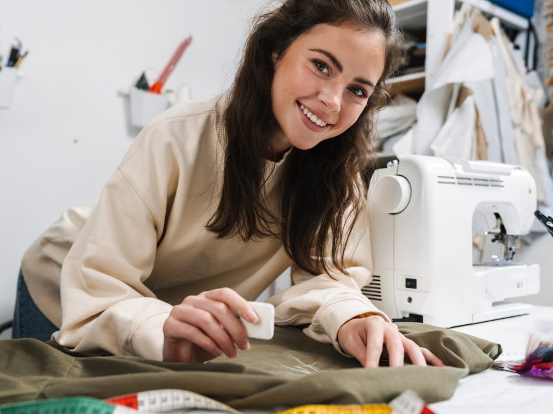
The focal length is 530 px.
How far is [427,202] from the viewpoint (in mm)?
1100

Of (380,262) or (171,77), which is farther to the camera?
(171,77)

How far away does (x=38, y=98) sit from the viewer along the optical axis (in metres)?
1.70

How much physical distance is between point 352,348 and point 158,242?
42 centimetres

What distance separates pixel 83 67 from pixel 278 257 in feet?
3.58

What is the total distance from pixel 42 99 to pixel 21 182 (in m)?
0.27

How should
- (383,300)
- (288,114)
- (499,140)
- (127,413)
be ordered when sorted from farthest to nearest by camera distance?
(499,140), (383,300), (288,114), (127,413)

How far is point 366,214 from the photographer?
118 cm

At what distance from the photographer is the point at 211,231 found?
0.98 m

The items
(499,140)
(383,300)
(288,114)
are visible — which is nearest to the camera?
(288,114)

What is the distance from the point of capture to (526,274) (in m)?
1.30

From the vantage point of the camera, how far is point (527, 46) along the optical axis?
2.22m

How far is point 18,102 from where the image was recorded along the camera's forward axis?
5.44 ft

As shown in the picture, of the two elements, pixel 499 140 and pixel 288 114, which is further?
pixel 499 140

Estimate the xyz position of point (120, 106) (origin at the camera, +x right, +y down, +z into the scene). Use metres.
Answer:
(-0.55, -0.36, 1.91)

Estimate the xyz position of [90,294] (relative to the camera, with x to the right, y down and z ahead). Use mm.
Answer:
(-284, 134, 822)

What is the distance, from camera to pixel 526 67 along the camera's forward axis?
2241mm

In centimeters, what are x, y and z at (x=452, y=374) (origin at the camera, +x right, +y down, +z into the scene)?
(20, 19, 61)

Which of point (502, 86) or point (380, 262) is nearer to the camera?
point (380, 262)

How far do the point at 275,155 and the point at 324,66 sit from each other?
8.5 inches

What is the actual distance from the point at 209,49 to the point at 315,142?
135cm

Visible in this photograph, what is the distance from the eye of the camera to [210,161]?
99cm

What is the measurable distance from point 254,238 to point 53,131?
102 centimetres
